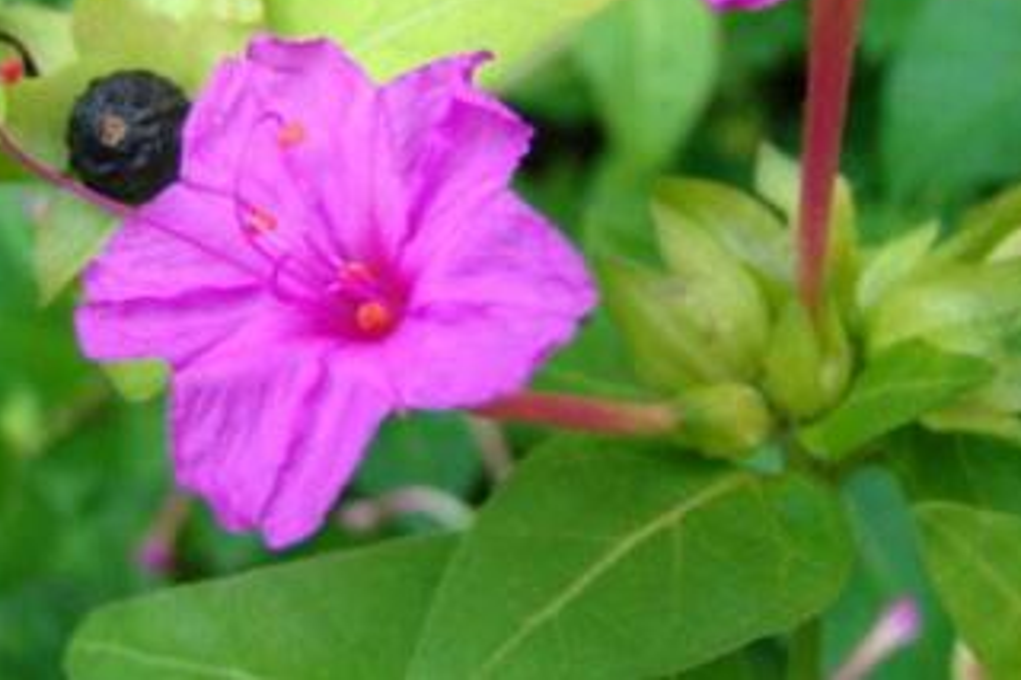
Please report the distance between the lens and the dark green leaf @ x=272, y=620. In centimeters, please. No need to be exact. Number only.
21
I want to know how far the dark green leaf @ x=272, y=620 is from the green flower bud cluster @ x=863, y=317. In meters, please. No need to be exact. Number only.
0.04
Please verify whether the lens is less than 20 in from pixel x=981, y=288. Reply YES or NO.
YES
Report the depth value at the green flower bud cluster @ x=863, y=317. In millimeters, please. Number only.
213
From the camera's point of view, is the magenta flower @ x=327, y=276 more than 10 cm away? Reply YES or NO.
YES
